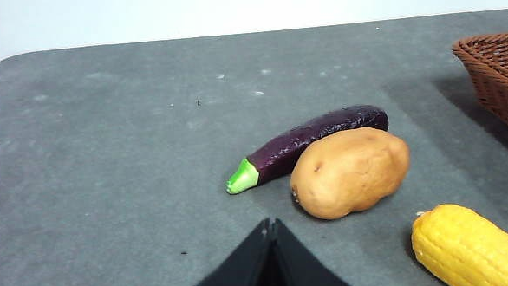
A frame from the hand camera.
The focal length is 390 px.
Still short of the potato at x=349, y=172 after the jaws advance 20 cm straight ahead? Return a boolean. False
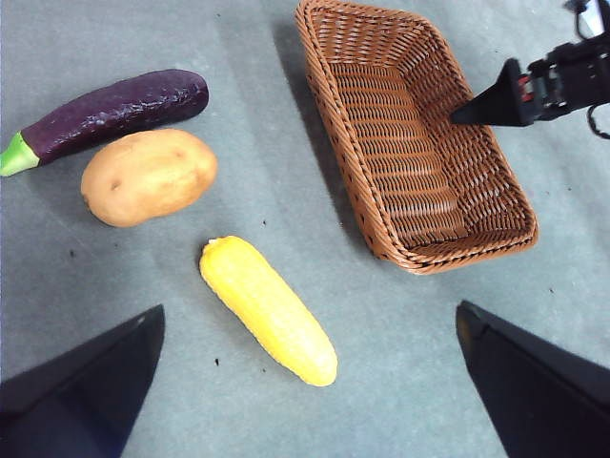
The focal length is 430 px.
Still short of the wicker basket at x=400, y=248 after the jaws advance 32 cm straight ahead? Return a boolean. False
